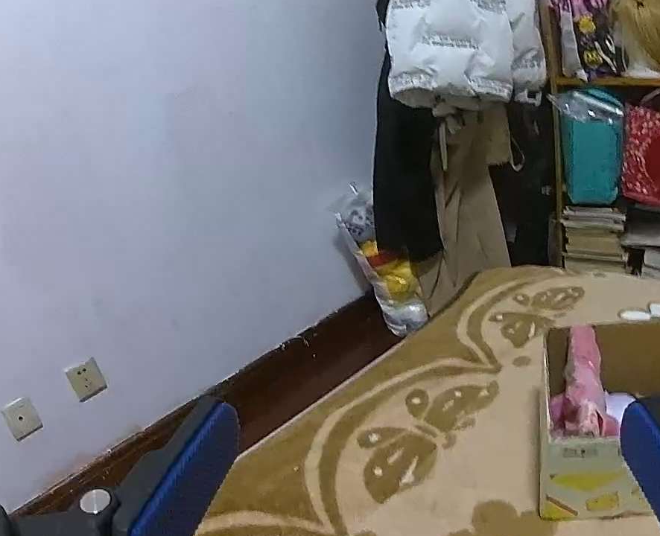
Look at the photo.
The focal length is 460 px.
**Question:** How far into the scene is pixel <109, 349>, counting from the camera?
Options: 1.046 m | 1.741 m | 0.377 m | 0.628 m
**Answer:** 1.046 m

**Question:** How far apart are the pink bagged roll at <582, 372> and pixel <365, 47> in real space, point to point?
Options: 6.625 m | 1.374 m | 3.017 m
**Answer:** 1.374 m

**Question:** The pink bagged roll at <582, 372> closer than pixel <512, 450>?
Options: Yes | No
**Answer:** Yes

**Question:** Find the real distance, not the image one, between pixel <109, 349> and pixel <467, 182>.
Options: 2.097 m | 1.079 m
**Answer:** 1.079 m

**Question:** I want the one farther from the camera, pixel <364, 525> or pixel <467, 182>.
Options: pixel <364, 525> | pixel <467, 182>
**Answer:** pixel <467, 182>

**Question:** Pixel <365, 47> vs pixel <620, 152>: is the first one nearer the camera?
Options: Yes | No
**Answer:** No

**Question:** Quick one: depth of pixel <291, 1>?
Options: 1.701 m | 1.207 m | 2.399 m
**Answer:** 1.207 m

